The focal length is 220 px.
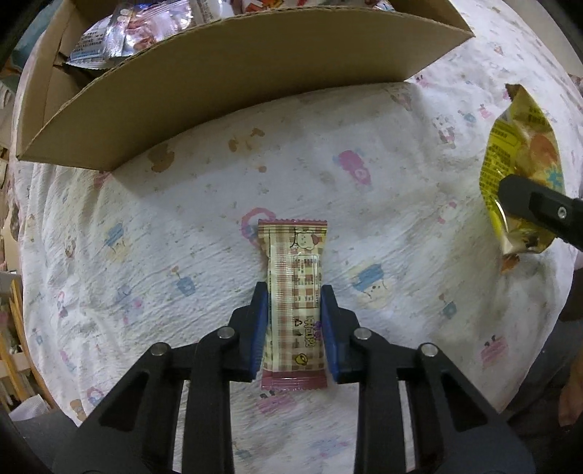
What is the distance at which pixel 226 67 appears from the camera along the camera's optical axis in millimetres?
77

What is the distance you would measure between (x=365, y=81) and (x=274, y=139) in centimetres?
8.2

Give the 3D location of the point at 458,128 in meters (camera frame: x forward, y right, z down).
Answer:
(0.120, 0.124, -0.079)

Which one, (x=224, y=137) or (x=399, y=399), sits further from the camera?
(x=224, y=137)

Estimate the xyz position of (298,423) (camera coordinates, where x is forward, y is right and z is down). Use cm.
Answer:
(9.6, 0.4, 11.0)

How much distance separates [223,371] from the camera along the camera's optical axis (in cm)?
6.0

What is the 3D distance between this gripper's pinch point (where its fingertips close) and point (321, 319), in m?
0.037

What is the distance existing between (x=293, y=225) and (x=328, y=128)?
63mm

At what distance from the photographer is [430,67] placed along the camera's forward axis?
143mm

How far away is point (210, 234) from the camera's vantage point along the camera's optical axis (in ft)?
0.372

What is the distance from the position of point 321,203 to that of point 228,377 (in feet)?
0.301

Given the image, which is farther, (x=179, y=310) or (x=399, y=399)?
(x=179, y=310)

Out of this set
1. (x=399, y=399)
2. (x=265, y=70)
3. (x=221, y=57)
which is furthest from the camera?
(x=265, y=70)

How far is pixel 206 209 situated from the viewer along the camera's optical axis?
0.116 m

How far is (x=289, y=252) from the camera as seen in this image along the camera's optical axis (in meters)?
0.107

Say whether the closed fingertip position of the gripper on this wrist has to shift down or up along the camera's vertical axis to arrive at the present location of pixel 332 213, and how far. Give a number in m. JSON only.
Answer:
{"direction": "up", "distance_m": 0.046}

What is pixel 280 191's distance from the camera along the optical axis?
0.385ft

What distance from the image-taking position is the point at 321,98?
12.6cm

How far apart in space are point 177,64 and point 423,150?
14.3cm

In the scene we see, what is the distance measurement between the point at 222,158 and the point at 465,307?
6.80 inches

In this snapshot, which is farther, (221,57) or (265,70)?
(265,70)

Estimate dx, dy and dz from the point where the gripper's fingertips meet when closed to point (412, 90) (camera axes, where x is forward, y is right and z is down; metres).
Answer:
(0.000, 0.094, -0.147)

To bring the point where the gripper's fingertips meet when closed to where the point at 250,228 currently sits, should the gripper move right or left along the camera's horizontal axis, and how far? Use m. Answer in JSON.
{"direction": "left", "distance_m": 0.021}

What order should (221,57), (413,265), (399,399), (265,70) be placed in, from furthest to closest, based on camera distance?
(413,265), (265,70), (221,57), (399,399)

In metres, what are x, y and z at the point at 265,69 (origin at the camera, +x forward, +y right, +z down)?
(0.090, -0.014, -0.082)

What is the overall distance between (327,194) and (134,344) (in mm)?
149

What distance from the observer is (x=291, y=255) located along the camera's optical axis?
10.7cm
